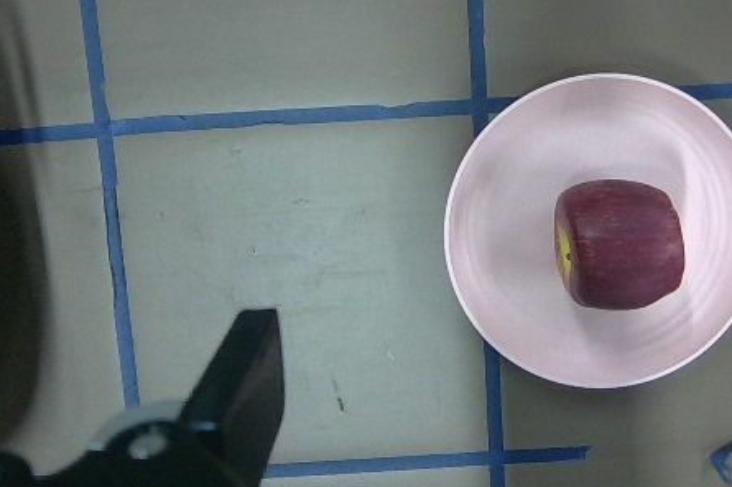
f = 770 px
Along the approach direction, how far must the gripper still advance to reach the plate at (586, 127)?
33.0 centimeters.
The apple closer than 40 centimeters to the fingertips?
Yes.
Does the plate lie on the left-hand or right-hand side of the gripper?
Right.
